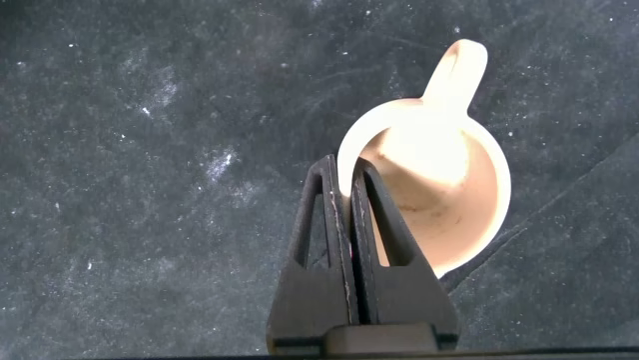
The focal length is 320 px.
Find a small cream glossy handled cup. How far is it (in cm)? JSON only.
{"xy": [433, 153], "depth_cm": 11.8}
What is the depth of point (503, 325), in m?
0.164
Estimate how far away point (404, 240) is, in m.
0.079
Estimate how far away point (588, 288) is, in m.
0.159
